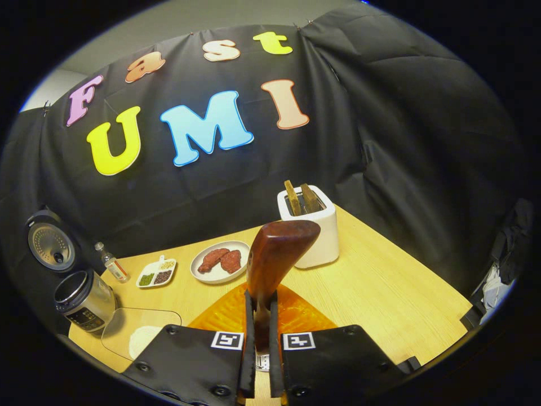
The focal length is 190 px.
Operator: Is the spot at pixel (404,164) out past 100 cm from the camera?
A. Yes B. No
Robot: B.
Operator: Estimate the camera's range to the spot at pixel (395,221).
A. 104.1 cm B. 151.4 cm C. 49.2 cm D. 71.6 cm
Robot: D.
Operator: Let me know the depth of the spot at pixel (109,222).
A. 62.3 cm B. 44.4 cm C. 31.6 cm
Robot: A.
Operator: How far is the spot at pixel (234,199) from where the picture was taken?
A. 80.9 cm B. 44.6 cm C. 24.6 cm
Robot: A.
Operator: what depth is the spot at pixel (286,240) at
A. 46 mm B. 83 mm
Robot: B.
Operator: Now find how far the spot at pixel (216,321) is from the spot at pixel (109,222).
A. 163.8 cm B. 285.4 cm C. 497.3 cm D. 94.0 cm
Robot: D.
